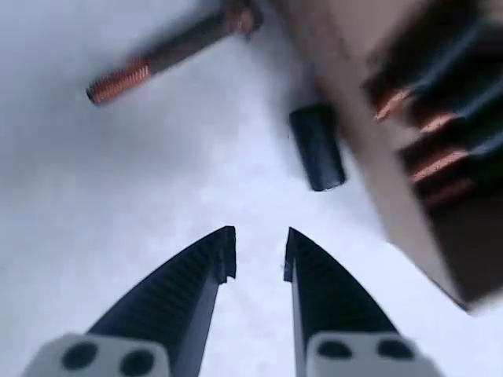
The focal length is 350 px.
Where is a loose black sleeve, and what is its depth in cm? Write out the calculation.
Pixel: (316, 146)
Edge pixels: (308, 105), (329, 189)
Apparent span = sqrt((329 - 308)^2 + (189 - 105)^2) = 87 px
Physical span ≈ 3.6 cm
Depth = focal length * physical span / apparent span = 350 * 3.6 / 87 = 14.5 cm
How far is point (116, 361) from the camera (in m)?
0.070
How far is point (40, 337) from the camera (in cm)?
17.1
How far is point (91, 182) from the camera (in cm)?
15.2
